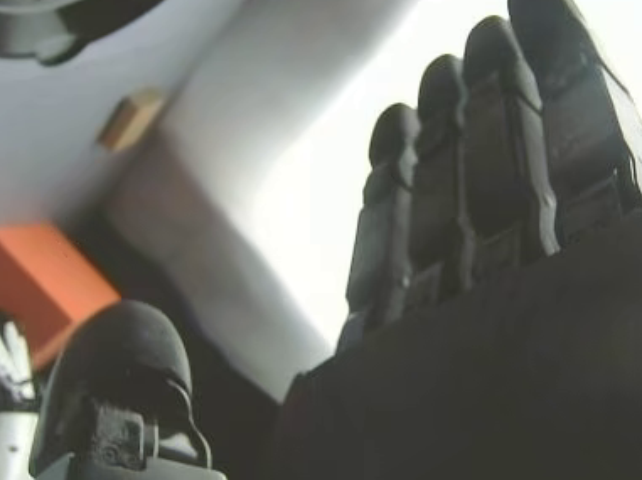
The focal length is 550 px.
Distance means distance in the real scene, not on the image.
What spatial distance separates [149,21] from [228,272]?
0.298 metres

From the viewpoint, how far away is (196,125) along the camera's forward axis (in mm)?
518

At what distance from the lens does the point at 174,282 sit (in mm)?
636

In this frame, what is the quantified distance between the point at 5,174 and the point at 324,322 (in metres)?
0.320

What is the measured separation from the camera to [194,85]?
496mm

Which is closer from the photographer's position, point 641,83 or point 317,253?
point 641,83

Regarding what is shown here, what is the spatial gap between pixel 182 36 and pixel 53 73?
0.354ft

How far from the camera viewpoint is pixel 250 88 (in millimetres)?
482

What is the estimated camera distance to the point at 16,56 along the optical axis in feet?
0.848

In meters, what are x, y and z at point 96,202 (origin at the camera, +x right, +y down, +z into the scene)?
(-0.215, -0.037, 0.575)

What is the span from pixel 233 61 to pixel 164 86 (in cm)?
5.9

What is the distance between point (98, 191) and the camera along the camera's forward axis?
0.551m

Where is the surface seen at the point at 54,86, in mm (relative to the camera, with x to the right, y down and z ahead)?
(-154, -90, 346)

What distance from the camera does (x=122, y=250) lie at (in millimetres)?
634

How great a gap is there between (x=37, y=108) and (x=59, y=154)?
0.254ft

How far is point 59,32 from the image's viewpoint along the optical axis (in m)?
0.278

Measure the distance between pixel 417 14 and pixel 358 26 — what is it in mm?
47

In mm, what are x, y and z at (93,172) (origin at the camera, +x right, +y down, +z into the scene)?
(-192, -58, 505)

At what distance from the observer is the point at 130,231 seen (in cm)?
61.5
